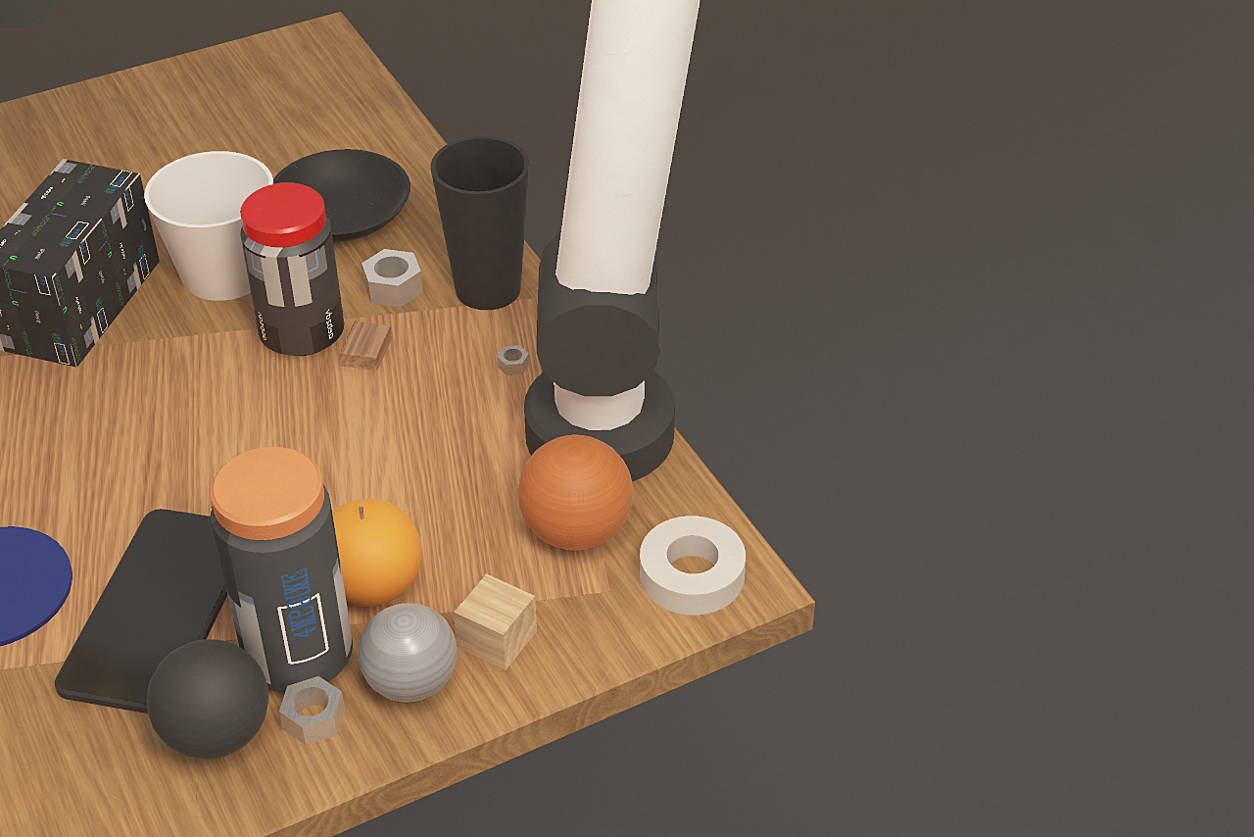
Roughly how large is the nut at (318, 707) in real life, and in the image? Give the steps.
Physical span ≈ 3.6 cm
Edge pixels: (282, 720), (343, 700)
Span in pixels = sqrt((343 - 282)^2 + (720 - 700)^2) = 64 px
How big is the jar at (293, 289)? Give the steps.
Physical span ≈ 12.0 cm
Edge pixels: (279, 184), (303, 354)
Span in pixels = sqrt((303 - 279)^2 + (354 - 184)^2) = 172 px
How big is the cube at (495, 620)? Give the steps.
Physical span ≈ 4.7 cm
Edge pixels: (478, 657), (512, 585)
Span in pixels = sqrt((512 - 478)^2 + (657 - 585)^2) = 80 px
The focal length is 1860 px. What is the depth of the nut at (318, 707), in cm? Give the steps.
Distance = focal length * physical span / span in pixels = 1860 * 3.6 / 64 = 104.6 cm
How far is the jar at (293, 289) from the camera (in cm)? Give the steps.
Distance = focal length * physical span / span in pixels = 1860 * 12.0 / 172 = 129.8 cm
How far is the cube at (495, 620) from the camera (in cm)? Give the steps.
Distance = focal length * physical span / span in pixels = 1860 * 4.7 / 80 = 109.3 cm
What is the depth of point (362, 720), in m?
1.071
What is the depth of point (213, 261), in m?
1.310
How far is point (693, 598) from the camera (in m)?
1.118
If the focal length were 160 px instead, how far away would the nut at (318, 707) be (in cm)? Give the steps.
Distance = focal length * physical span / span in pixels = 160 * 3.6 / 64 = 9.0 cm
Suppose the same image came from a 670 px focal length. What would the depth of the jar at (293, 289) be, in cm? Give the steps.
Distance = focal length * physical span / span in pixels = 670 * 12.0 / 172 = 46.7 cm
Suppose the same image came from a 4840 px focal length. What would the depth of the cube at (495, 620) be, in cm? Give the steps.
Distance = focal length * physical span / span in pixels = 4840 * 4.7 / 80 = 284.4 cm
